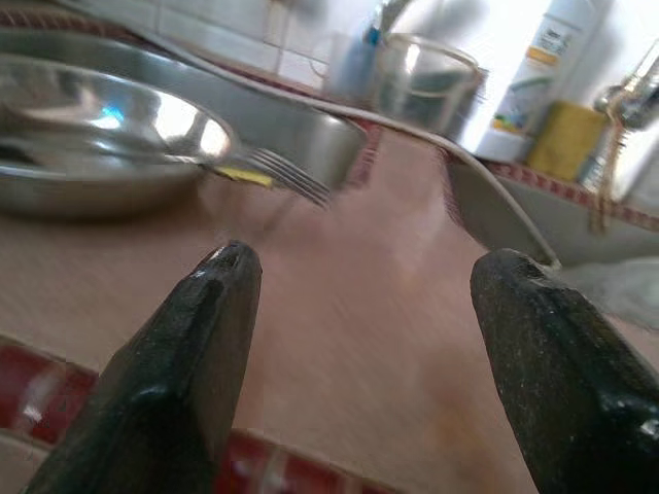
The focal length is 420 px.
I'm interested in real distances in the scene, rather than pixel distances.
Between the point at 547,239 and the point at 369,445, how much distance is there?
521 mm

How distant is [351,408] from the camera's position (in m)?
0.125

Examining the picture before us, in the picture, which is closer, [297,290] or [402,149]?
[297,290]

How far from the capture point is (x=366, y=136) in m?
0.469

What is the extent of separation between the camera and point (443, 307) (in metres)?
0.189

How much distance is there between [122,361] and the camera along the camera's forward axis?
6.2 cm

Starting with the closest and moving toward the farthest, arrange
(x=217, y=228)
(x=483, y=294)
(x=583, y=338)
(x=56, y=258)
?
1. (x=583, y=338)
2. (x=483, y=294)
3. (x=56, y=258)
4. (x=217, y=228)

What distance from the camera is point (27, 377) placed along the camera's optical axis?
0.106m

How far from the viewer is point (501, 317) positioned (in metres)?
0.086

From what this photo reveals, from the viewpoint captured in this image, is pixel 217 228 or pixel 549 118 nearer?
pixel 217 228

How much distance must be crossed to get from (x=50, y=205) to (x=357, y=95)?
45.5cm

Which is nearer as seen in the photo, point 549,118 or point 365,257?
point 365,257

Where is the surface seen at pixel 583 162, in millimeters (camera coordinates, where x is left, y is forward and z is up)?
(-348, 570, 108)

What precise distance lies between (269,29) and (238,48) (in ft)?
0.175

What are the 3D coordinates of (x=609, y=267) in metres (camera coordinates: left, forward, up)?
(-0.349, 0.518, -0.033)

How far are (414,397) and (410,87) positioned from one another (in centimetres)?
41.7

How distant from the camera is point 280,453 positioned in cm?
10.7

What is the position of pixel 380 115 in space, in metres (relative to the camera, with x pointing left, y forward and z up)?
(-0.062, 0.508, 0.152)

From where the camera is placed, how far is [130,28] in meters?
0.539

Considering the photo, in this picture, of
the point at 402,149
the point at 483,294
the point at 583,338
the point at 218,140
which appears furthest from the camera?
the point at 402,149

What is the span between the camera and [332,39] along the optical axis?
1.768 ft

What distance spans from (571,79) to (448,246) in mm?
448

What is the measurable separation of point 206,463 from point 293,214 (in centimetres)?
16.8
